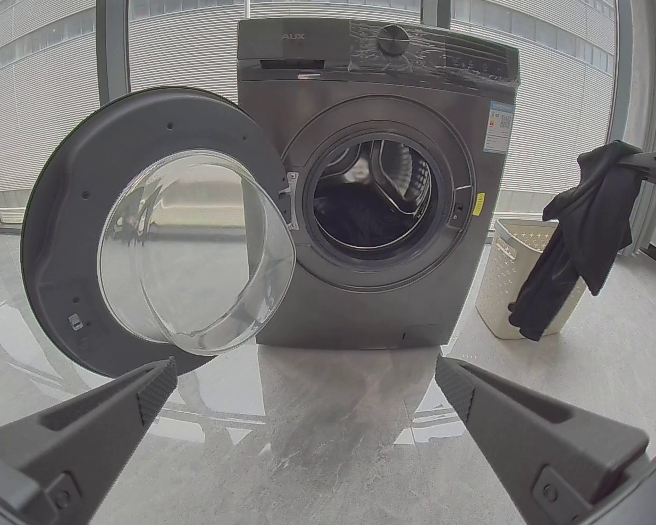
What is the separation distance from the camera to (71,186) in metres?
0.20

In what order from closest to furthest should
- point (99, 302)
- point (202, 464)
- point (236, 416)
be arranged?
point (99, 302), point (202, 464), point (236, 416)

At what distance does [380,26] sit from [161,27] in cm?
118.8

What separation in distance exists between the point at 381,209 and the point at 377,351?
0.43 metres

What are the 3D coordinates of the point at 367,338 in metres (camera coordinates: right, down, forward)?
(0.115, 0.219, 0.797)

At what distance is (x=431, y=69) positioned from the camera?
16.84 inches

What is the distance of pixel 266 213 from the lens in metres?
0.42

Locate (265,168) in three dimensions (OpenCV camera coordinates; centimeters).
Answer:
(-10.5, -15.8, 44.1)

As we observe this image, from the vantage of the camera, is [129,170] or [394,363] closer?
[129,170]

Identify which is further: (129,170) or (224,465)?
(224,465)

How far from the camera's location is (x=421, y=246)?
64.8 cm

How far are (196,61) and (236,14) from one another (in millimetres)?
290

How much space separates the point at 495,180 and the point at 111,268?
726 millimetres

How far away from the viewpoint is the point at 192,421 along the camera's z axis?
582 millimetres

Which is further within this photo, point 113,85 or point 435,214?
point 113,85

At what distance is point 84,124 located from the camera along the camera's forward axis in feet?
0.65

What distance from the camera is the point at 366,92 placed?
45.6cm

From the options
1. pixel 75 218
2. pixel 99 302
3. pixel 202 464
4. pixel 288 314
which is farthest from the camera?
pixel 288 314

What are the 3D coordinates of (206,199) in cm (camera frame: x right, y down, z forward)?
(-16.8, -8.6, 35.2)

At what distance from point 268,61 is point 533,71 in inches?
60.56

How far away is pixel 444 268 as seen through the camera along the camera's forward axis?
2.233 ft

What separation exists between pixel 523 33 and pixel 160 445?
218.1 centimetres

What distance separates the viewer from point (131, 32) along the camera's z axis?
0.83m
